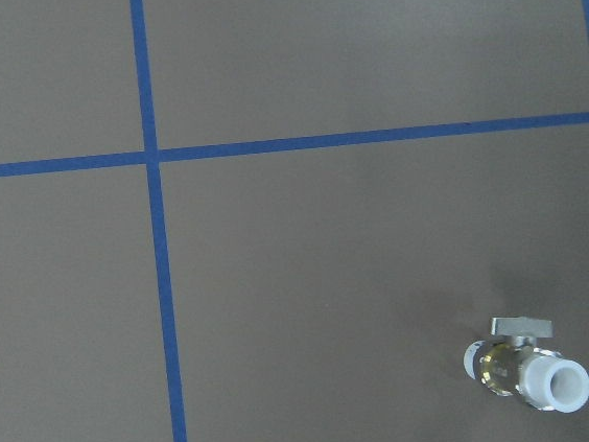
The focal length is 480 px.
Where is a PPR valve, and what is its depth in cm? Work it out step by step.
Pixel: (509, 364)
Edge pixels: (518, 398), (546, 320)
Apparent size = √((546 - 518)² + (398 - 320)²) = 83 px
Actual size ≈ 6.3 cm
Distance = focal length × actual size / apparent size = 480 × 6.3 / 83 = 36.4 cm
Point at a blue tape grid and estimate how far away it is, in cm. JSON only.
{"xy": [151, 156], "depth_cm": 38.5}
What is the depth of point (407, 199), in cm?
41.1
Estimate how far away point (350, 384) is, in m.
0.393
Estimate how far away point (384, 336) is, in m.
0.400
